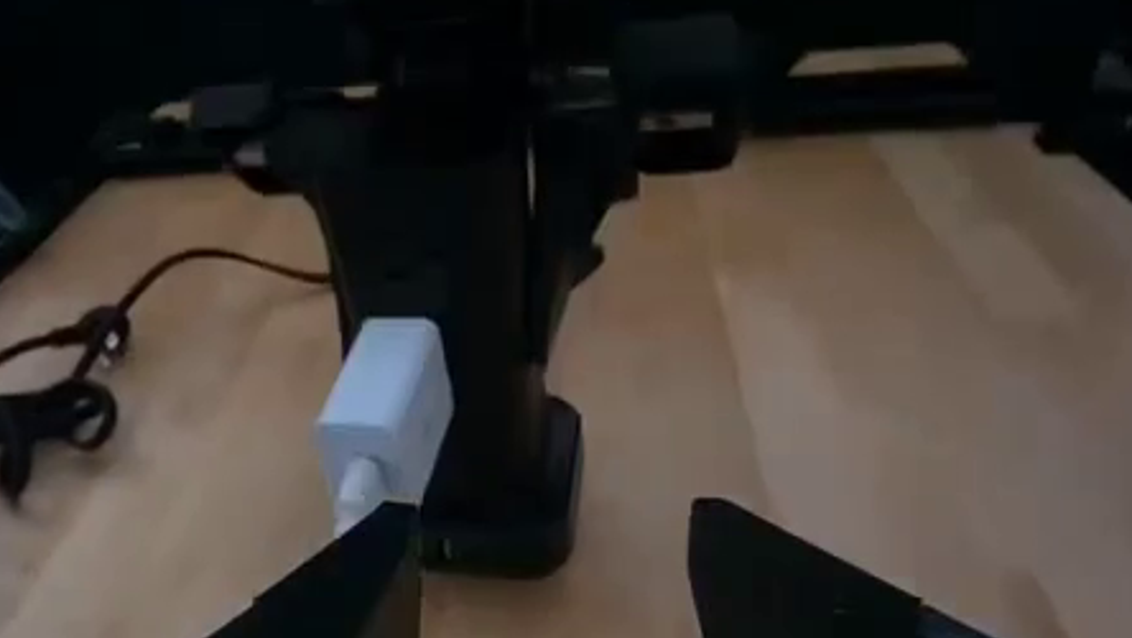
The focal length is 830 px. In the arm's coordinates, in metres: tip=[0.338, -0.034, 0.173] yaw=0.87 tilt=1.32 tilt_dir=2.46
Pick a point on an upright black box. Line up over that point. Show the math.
Upright black box: pixel (480, 307)
Where the gripper would land: below the image
Offset right in the image ≈ -0.011 m
Offset up in the image ≈ 0.139 m
Image right, in the arm's axes = (cos(yaw), sin(yaw)) = (cos(0.87), sin(0.87)) = (0.645, 0.764)
Image up, in the arm's axes = (-sin(yaw), cos(yaw)) = (-0.764, 0.645)
Move = offset right * image right + offset up * image up = -0.011 * (0.645, 0.764) + 0.139 * (-0.764, 0.645) = (-0.113, 0.081) m
Goal = tip + move = (0.338, -0.034) + (-0.113, 0.081) = (0.225, 0.047) m
Distance to move = sqrt((-0.113)^2 + 0.081^2) = 0.139 m
Already lined up (within 0.02 m)? 0.139 >= 0.02, so no
